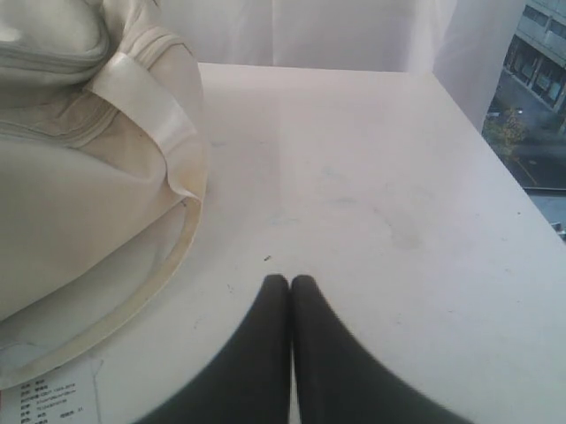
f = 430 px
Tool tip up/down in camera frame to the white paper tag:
Down.
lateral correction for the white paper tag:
Left.
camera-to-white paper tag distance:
25.5 centimetres.
